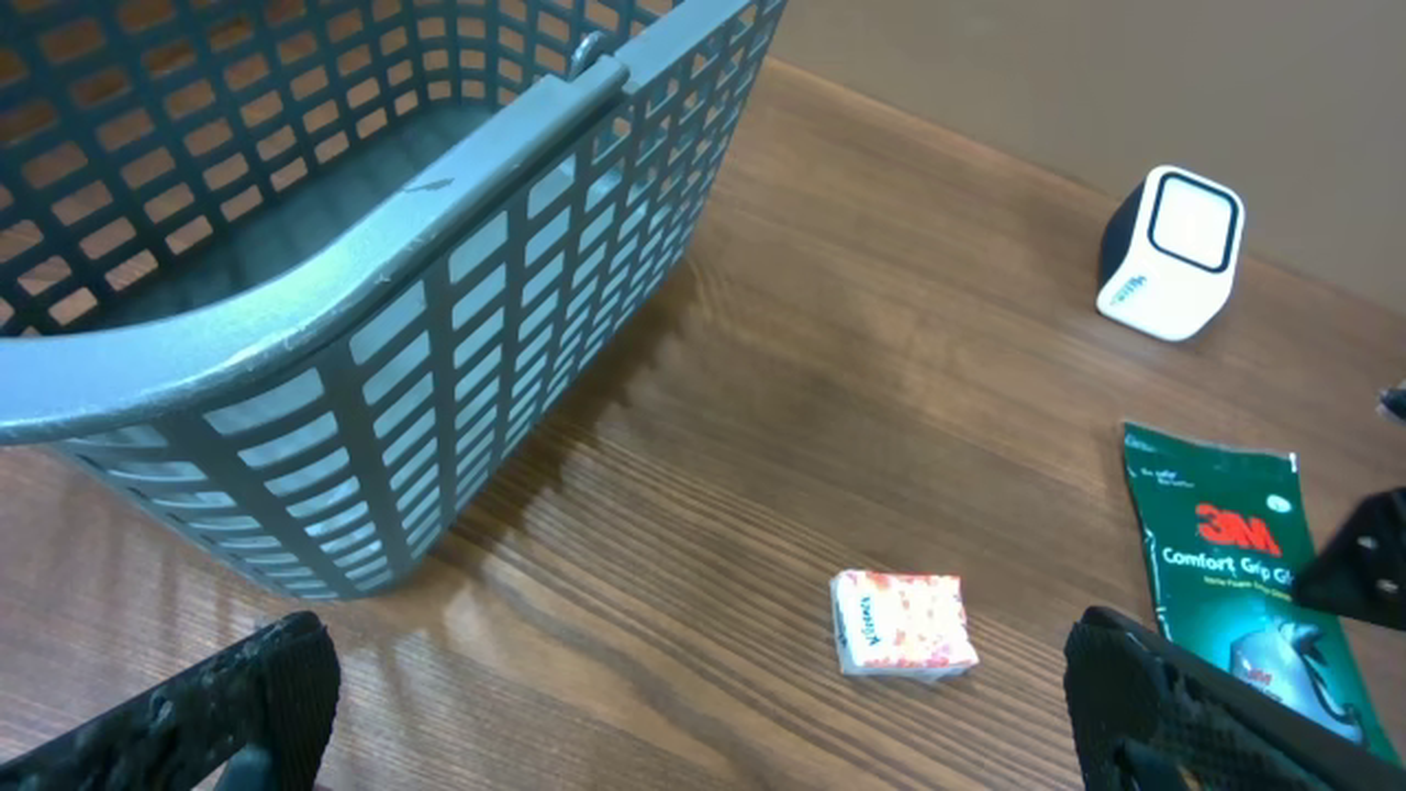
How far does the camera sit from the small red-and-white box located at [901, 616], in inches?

15.4in

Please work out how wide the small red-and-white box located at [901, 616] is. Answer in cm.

7.2cm

